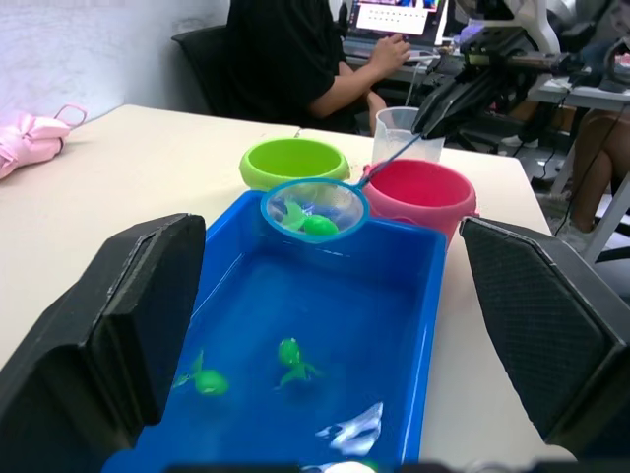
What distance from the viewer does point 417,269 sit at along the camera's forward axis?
33.3 cm

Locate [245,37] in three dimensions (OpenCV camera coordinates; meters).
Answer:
(-0.159, -0.463, 0.895)

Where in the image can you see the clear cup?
(403,133)

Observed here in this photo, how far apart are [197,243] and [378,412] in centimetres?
20.4

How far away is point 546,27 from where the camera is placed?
0.27 metres

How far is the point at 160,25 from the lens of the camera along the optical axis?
0.88 m

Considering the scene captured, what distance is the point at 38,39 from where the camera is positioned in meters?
0.64

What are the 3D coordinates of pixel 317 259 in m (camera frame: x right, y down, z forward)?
(0.004, 0.024, 0.373)

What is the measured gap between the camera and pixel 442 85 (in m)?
0.29

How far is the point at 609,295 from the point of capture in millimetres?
62

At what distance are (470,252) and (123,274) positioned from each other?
0.263ft

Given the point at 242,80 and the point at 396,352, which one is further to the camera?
the point at 242,80

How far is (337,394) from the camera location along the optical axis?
25.7cm

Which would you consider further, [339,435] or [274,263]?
[274,263]

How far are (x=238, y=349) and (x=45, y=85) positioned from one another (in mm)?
635

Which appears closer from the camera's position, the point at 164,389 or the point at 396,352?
the point at 164,389

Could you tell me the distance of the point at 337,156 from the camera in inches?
15.76
